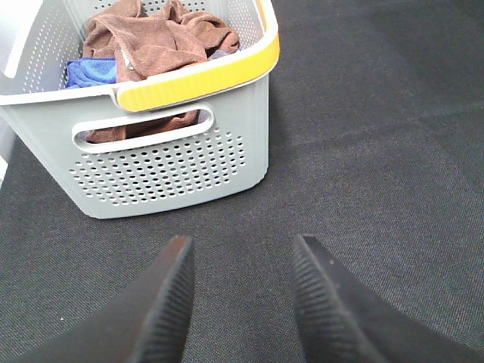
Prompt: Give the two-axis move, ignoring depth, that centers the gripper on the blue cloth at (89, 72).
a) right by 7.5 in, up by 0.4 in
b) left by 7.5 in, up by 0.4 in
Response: b

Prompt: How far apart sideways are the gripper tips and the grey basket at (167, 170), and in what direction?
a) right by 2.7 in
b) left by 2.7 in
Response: b

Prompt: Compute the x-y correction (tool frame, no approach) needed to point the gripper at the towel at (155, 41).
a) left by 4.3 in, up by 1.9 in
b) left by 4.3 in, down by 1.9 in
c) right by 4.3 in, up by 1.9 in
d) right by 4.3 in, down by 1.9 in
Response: a

